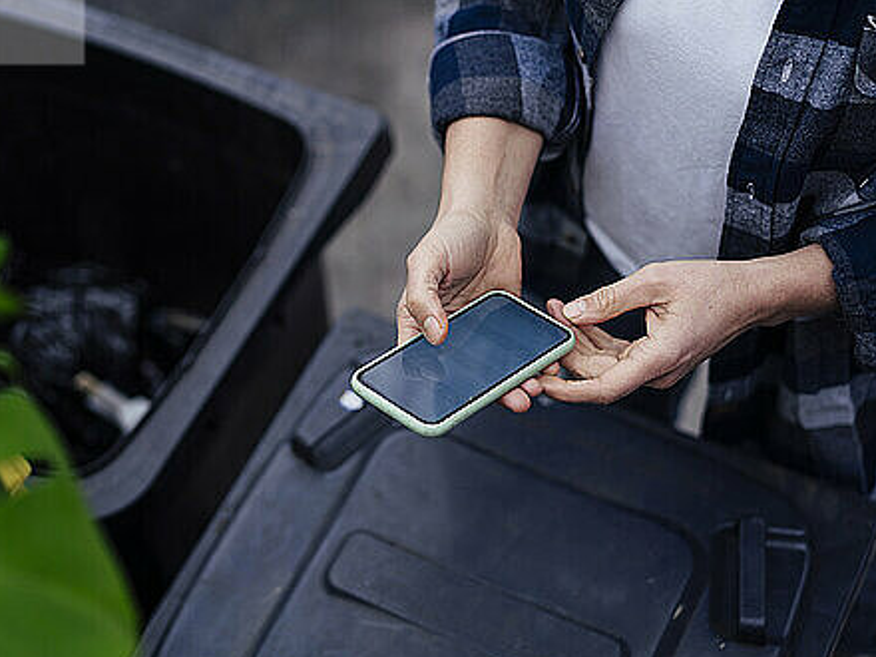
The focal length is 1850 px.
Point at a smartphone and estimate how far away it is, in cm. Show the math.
Location: (462, 363)
Opposite edges: (369, 403), (560, 323)
Span in the image = √((560 − 369)² + (403 − 323)²) = 207 px
Physical span ≈ 14.5 cm
Depth = focal length × physical span / span in the image = 1850 × 14.5 / 207 = 129.6 cm
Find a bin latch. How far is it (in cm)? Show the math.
Location: (757, 580)
Opposite edges: (747, 642), (765, 522)
Span in the image = √((765 − 747)² + (642 − 522)²) = 121 px
Physical span ≈ 8.4 cm
Depth = focal length × physical span / span in the image = 1850 × 8.4 / 121 = 128.4 cm
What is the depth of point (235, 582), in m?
1.328
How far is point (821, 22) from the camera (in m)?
1.211
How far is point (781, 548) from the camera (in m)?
1.302
